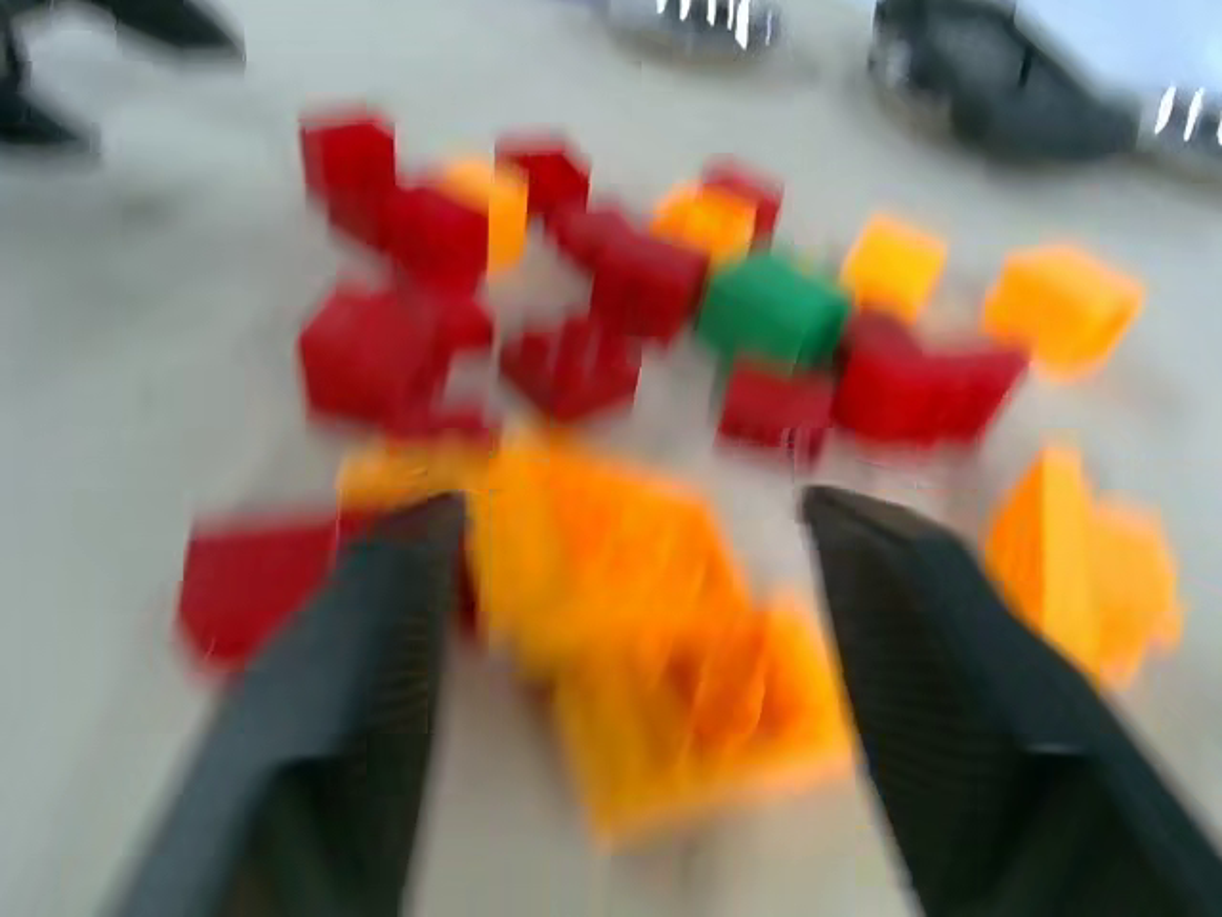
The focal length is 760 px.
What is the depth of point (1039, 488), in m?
0.19
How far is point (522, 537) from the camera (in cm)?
13.5
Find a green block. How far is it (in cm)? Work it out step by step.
Location: (766, 310)
Edges: (705, 292), (839, 337)
Span in the image = sqrt((839 - 705)^2 + (337 - 292)^2) = 141 px
Physical span ≈ 4.6 cm
Distance from the camera = focal length * physical span / span in the image = 760 * 4.6 / 141 = 24.8 cm
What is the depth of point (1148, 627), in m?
0.17
